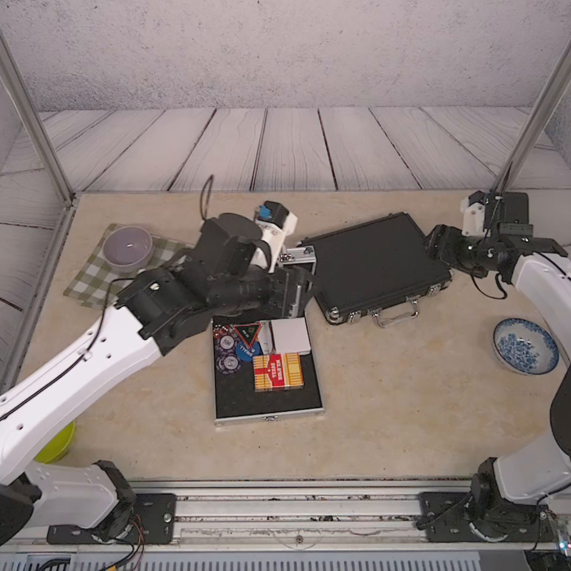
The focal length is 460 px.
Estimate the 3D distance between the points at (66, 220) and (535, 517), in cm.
116.1
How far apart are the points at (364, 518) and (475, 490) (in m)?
0.187
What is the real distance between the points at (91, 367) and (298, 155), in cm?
84.8
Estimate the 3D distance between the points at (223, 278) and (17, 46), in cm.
76.6
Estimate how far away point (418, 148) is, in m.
1.173
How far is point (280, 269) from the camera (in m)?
0.592
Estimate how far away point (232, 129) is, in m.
1.127
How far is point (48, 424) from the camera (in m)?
0.420
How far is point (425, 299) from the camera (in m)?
1.006
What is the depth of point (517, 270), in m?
0.624
